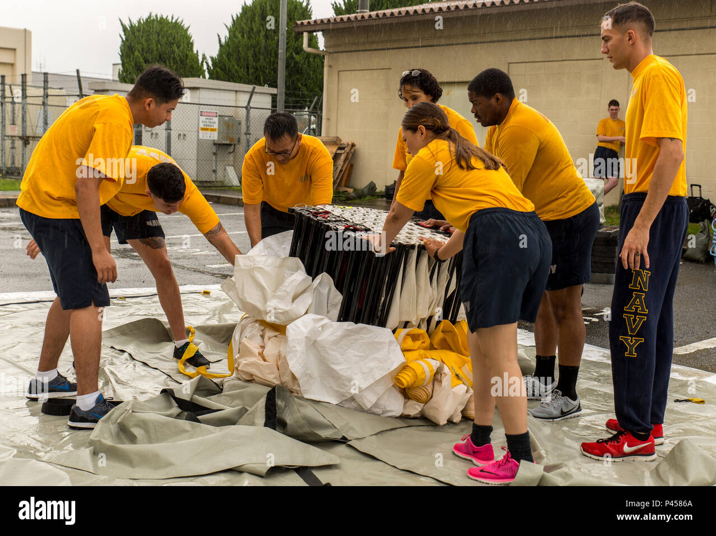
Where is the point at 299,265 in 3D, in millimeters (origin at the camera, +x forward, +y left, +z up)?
(4022, 341, 15)

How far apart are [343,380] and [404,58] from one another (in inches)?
559

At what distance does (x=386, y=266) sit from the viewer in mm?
3766

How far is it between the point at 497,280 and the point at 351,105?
15.5 m

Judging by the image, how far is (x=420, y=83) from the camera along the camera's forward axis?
14.0ft

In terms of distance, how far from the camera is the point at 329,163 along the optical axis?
4.96 metres

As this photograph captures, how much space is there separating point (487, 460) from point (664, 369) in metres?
1.02

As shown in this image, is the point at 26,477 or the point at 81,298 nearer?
the point at 26,477

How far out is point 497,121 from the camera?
358cm

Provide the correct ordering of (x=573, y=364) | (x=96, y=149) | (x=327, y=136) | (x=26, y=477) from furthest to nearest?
(x=327, y=136), (x=573, y=364), (x=96, y=149), (x=26, y=477)

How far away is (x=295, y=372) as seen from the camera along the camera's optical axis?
353 centimetres

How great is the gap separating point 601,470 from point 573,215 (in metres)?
1.34

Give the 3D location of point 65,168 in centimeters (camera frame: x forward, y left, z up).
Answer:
(336, 143, 49)

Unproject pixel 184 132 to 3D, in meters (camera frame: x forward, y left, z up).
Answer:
(18.64, 4.70, 3.68)

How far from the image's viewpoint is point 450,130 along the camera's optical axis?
3.09m

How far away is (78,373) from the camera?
347 cm

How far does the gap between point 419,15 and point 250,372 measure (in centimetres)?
1366

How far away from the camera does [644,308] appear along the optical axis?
3163 mm

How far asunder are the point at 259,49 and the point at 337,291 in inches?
1108

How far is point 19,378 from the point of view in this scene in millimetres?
4043

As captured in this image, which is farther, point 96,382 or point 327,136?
point 327,136

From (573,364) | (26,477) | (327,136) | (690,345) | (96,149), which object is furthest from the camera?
(327,136)

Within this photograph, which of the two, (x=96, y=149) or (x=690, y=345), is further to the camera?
(x=690, y=345)
